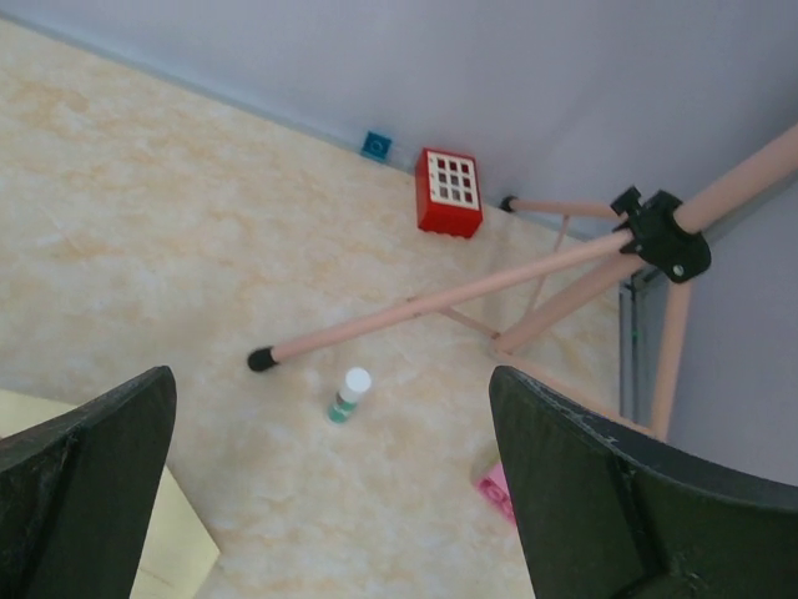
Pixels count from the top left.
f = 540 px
**Question:** would the red block be more than 3 cm across
**Answer:** Yes

**Question:** How far is the red block from me, looking through this camera?
**Answer:** That's 60.3 cm.

**Question:** From where this photo was taken, how far away is the glue stick?
**Answer:** About 39.6 cm.

